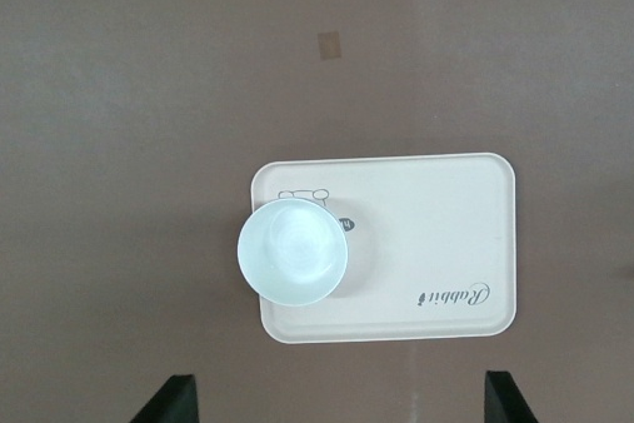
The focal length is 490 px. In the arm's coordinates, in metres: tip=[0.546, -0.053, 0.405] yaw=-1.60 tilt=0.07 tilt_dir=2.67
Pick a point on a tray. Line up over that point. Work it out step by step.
Tray: at (427, 220)
Spot straight below the gripper: (375, 199)
Offset right in the picture ≈ 0.061 m
Offset up in the picture ≈ -0.026 m
Picture right, in the arm's axes = (cos(yaw), sin(yaw)) = (cos(-1.60), sin(-1.60)) = (-0.029, -1.000)
Picture up, in the arm's axes = (-sin(yaw), cos(yaw)) = (1.000, -0.029)
Move = offset right × picture right + offset up × picture up = 0.061 × (-0.029, -1.000) + (-0.026) × (1.000, -0.029) = (-0.028, -0.060) m
Target = tip + move = (0.546, -0.053) + (-0.028, -0.060) = (0.518, -0.113) m
Length of the move = √((-0.028)² + (-0.060)²) = 0.066 m
Already lined up (within 0.02 m)? 0.066 ≥ 0.02, so no
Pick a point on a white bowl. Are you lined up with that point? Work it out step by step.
White bowl: at (290, 245)
Spot straight below the gripper: (375, 199)
Offset right in the picture ≈ -0.099 m
Offset up in the picture ≈ -0.050 m
Picture right, in the arm's axes = (cos(yaw), sin(yaw)) = (cos(-1.60), sin(-1.60)) = (-0.029, -1.000)
Picture up, in the arm's axes = (-sin(yaw), cos(yaw)) = (1.000, -0.029)
Move = offset right × picture right + offset up × picture up = -0.099 × (-0.029, -1.000) + (-0.050) × (1.000, -0.029) = (-0.047, 0.100) m
Target = tip + move = (0.546, -0.053) + (-0.047, 0.100) = (0.499, 0.047) m
Length of the move = √((-0.047)² + 0.100²) = 0.110 m
Lined up (within 0.02 m)? 0.110 ≥ 0.02, so no
